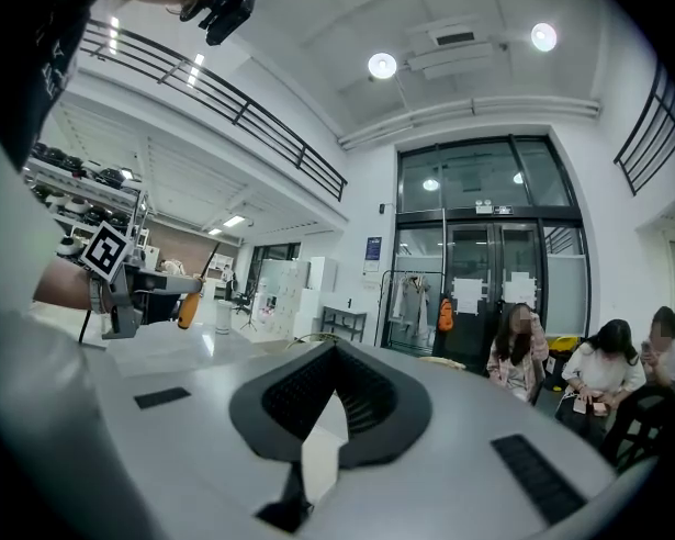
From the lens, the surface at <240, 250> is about 584 cm away.
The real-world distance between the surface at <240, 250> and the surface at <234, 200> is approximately 345 cm.
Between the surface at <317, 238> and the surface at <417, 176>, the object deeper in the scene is the surface at <317, 238>.
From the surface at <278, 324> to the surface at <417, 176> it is 437 cm.
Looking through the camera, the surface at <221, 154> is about 145 cm away.
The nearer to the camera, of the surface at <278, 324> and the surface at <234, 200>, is the surface at <234, 200>.
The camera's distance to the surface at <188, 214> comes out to 391 cm.
